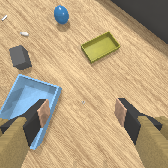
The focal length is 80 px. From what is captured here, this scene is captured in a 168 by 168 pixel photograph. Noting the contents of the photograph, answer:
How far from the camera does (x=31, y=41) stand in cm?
38.8

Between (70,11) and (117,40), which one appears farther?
(70,11)

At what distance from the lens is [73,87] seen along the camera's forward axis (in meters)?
0.34

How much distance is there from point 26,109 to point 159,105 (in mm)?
520

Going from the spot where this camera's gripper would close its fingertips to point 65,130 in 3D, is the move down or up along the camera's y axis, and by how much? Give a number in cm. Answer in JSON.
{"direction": "down", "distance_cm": 14.3}

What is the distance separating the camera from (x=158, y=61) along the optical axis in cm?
37.1

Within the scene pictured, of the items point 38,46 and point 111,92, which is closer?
point 111,92

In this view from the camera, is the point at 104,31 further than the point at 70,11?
No

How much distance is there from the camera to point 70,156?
0.951 ft

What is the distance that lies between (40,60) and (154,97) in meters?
0.50

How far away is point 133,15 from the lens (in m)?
0.41

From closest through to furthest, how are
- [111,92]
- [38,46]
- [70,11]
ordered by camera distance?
1. [111,92]
2. [38,46]
3. [70,11]

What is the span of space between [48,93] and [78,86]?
0.12 metres

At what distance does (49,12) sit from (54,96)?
1.419ft

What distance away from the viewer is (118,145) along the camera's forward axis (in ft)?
0.98

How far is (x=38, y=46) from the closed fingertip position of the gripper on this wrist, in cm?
40.3

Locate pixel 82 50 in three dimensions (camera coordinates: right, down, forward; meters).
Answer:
(-0.009, -0.154, 0.380)

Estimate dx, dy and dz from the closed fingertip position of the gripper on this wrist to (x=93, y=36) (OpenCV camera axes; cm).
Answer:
(4.7, -25.4, 29.5)

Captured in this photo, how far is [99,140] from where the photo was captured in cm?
30.2

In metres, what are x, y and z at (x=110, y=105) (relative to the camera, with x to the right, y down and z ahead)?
(0.105, 0.085, 0.328)

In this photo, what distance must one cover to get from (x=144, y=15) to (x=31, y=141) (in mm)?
574

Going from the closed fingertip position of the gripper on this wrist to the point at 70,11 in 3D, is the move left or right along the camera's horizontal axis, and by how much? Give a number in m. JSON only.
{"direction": "left", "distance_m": 0.068}

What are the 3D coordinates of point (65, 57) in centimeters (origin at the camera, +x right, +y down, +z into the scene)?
(-8.2, -11.7, 37.1)

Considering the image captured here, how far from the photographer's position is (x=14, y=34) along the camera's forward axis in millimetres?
396

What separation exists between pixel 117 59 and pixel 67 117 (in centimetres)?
32.3

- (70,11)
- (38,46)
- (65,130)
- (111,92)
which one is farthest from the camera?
(70,11)

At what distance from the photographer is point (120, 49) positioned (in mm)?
382
